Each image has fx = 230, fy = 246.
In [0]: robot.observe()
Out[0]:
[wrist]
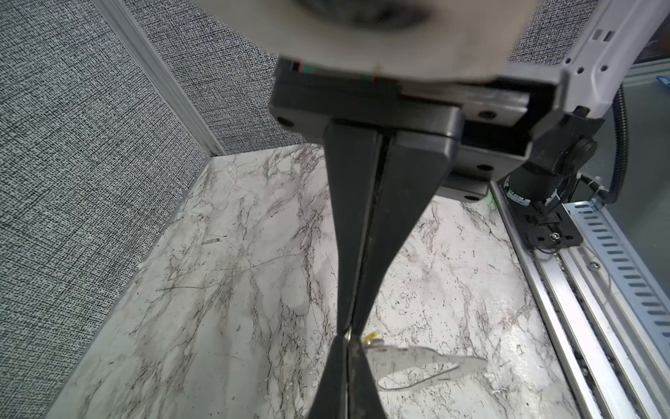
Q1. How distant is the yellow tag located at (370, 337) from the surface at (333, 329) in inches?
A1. 2.2

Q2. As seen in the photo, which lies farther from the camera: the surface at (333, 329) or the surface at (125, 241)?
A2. surface at (125, 241)

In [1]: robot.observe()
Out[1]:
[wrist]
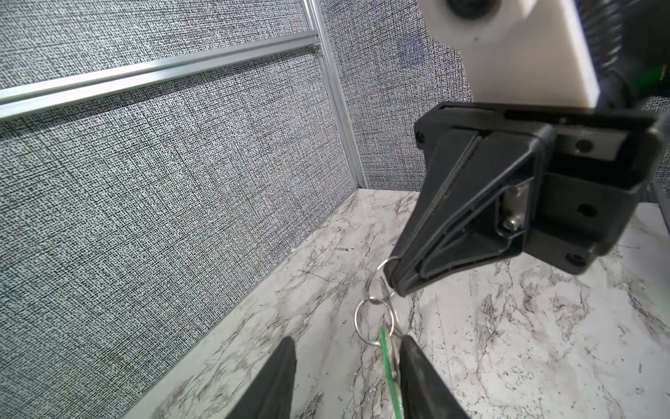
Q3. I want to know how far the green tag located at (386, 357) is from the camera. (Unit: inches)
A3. 3.1

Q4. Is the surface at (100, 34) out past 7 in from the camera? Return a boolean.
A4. True

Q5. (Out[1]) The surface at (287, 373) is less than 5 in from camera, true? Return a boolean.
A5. True

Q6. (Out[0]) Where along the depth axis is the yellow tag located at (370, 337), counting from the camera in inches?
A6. 12.3

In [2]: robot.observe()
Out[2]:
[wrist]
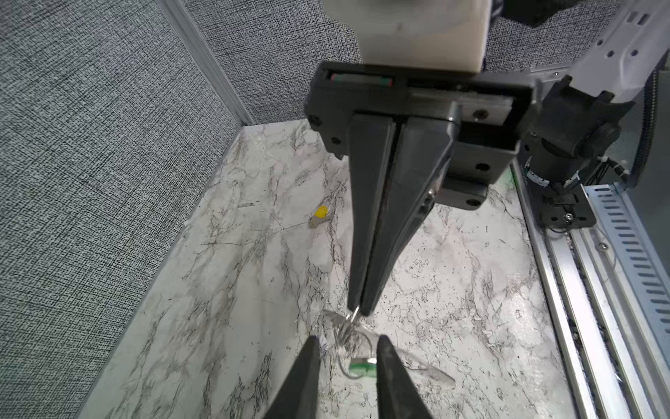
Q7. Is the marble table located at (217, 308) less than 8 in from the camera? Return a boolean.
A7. False

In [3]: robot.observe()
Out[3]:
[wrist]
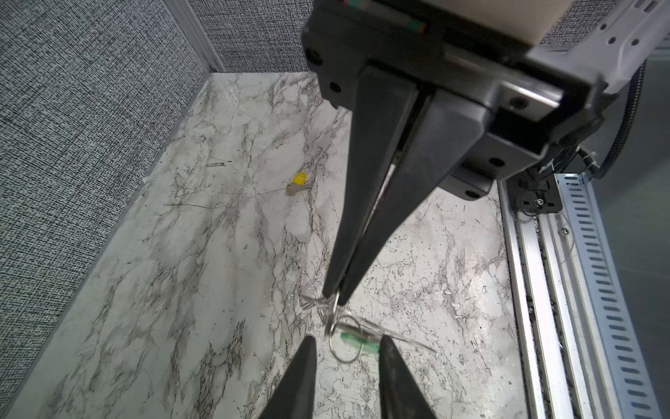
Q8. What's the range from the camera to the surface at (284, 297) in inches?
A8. 14.3

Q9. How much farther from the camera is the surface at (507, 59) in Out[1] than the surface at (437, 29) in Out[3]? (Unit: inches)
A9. 1.2

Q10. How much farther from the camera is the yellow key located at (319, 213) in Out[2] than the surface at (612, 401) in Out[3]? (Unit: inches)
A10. 8.4

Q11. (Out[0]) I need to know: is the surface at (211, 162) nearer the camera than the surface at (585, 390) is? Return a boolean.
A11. False

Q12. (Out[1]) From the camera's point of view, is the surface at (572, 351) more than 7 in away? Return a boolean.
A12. True

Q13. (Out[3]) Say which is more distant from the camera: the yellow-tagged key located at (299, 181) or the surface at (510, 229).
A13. yellow-tagged key located at (299, 181)

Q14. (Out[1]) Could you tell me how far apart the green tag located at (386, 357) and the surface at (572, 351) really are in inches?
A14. 14.8

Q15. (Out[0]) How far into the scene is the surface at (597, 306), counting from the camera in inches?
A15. 11.2

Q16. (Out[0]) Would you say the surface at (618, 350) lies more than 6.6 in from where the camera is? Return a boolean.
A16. True

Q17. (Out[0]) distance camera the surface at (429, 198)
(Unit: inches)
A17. 3.1

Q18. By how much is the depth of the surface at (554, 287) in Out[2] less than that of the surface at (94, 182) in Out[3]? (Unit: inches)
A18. 5.5

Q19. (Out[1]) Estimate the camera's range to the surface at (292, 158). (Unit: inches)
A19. 27.9

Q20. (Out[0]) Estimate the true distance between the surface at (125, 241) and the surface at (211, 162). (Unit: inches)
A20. 11.1

